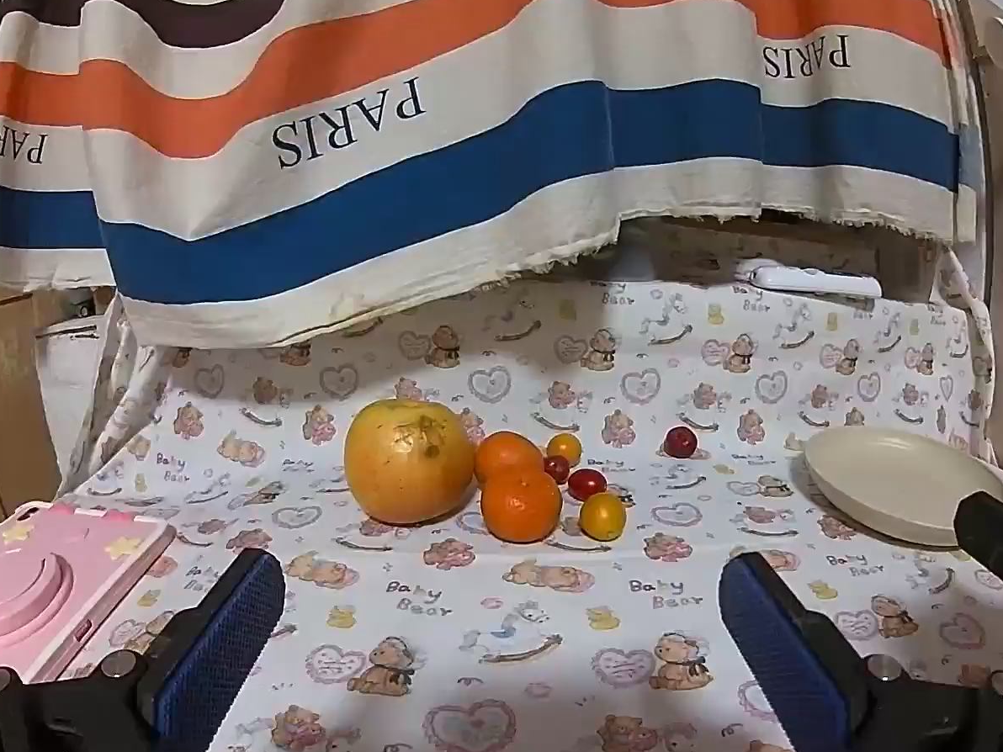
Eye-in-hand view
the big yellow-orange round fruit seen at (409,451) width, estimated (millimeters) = 82
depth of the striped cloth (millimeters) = 309
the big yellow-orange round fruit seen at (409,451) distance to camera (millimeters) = 304
